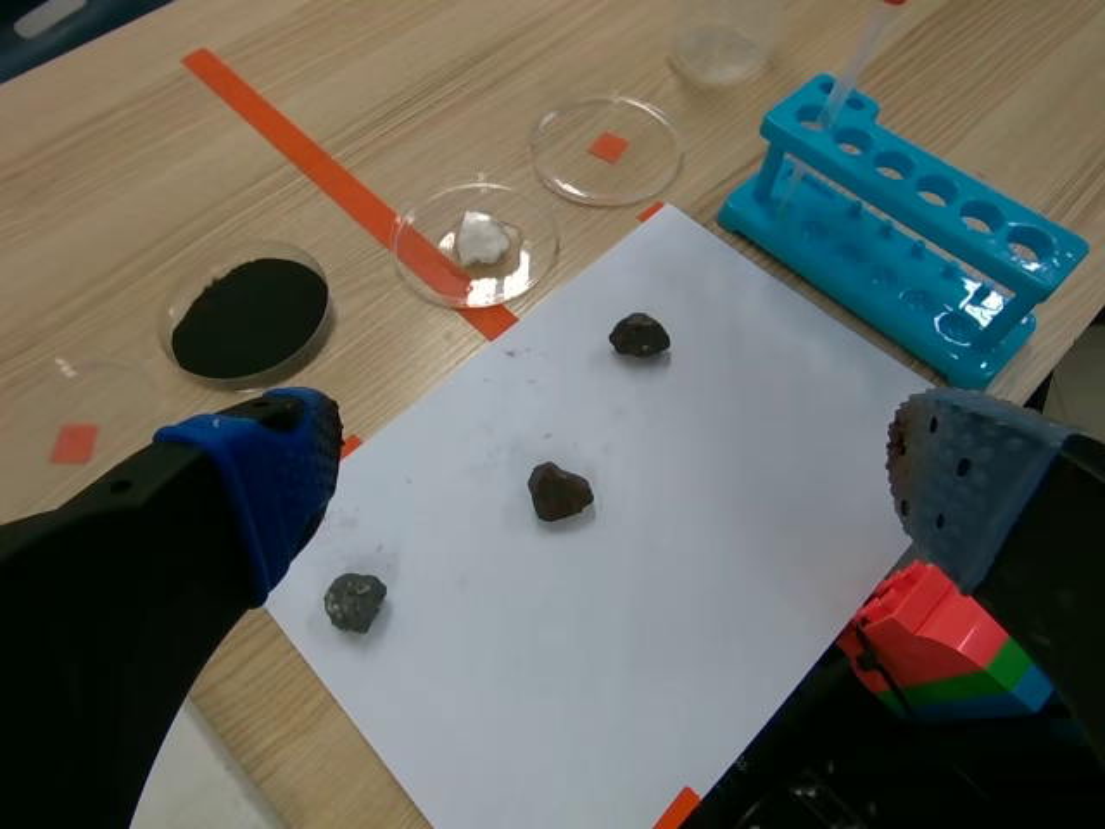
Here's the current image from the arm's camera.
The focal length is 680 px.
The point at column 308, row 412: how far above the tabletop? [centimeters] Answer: 20
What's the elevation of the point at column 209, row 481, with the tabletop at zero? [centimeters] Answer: 21
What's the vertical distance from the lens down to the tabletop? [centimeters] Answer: 29
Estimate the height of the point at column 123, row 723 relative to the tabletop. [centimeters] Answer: 21
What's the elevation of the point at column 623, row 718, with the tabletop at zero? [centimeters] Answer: 0
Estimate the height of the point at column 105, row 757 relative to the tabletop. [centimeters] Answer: 21
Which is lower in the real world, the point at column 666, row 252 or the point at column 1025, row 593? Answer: point at column 666, row 252
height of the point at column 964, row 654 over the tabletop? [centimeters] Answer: 4
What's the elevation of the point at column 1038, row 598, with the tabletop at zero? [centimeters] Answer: 20
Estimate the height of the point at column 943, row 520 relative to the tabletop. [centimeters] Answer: 19
